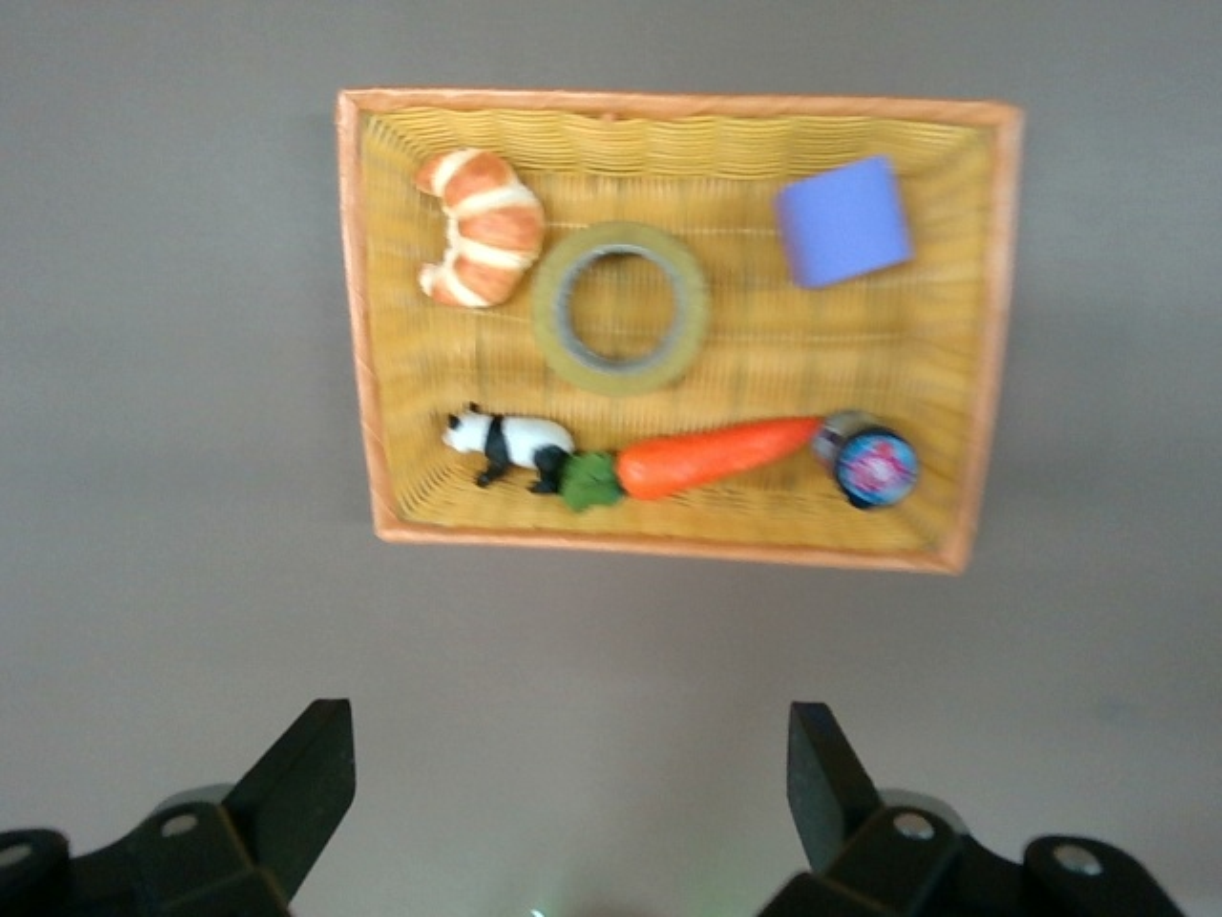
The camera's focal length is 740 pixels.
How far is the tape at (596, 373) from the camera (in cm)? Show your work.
Real span ≈ 11.1 cm
Edge pixels: (533, 308), (707, 308)
Apparent span = 707 − 533 = 174 px
Depth = focal length × real span / apparent span = 740 × 11.1 / 174 = 47.2 cm
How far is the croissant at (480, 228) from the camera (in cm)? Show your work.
Real span ≈ 9.6 cm
Edge pixels: (477, 149), (483, 305)
Apparent span = √((483 − 477)² + (305 − 149)²) = 156 px
Depth = focal length × real span / apparent span = 740 × 9.6 / 156 = 45.5 cm
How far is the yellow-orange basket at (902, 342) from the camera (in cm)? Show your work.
Real span ≈ 40.4 cm
Edge pixels: (352, 316), (1003, 337)
Apparent span = √((1003 − 352)² + (337 − 316)²) = 651 px
Depth = focal length × real span / apparent span = 740 × 40.4 / 651 = 45.9 cm
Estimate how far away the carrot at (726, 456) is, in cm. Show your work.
Real span ≈ 13.4 cm
Edge pixels: (618, 475), (808, 442)
Apparent span = √((808 − 618)² + (475 − 442)²) = 193 px
Depth = focal length × real span / apparent span = 740 × 13.4 / 193 = 51.4 cm
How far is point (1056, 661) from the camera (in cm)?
56.7
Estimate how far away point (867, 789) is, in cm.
11.6
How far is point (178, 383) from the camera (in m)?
0.55
